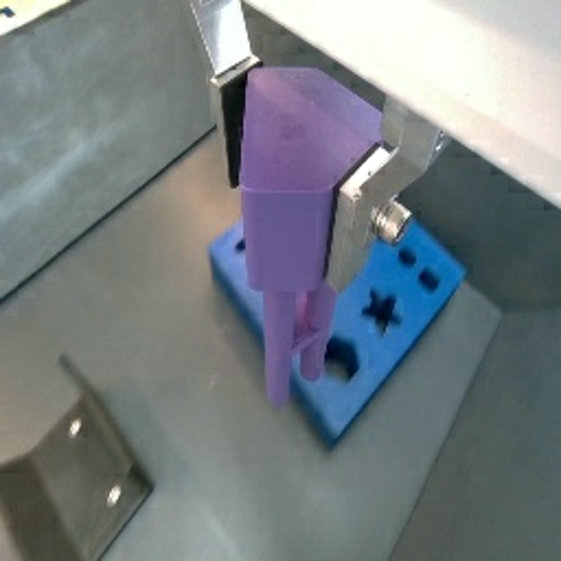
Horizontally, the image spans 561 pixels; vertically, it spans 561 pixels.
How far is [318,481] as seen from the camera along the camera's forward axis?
36.3cm

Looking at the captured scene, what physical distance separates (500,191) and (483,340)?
0.464 ft

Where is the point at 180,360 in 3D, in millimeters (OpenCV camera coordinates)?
(-114, 73, 418)

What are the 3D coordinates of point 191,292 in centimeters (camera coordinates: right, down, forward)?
(-11.0, 1.2, 45.9)

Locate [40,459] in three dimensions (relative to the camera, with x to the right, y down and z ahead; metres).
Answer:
(-0.249, 0.143, 0.361)

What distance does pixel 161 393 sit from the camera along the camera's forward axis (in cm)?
40.0

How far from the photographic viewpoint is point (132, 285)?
0.461 meters

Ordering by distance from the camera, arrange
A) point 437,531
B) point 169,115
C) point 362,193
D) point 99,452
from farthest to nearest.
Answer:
point 169,115, point 99,452, point 437,531, point 362,193

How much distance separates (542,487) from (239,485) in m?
0.277

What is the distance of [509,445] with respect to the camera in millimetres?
332

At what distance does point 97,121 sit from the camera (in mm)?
501

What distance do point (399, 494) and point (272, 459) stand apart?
0.137m

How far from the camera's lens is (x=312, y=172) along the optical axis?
110 millimetres

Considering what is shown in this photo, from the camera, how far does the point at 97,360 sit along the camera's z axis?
0.416 metres

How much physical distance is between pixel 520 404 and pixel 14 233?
2.058 ft

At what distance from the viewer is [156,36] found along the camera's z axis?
1.775 ft

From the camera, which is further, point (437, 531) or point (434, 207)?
point (434, 207)

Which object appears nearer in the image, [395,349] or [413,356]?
[395,349]

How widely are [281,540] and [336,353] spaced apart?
16.0 cm

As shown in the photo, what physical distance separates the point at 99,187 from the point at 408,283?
443 mm

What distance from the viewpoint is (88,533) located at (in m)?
0.333

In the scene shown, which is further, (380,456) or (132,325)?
(132,325)

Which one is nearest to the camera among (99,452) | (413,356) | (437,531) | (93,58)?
(437,531)
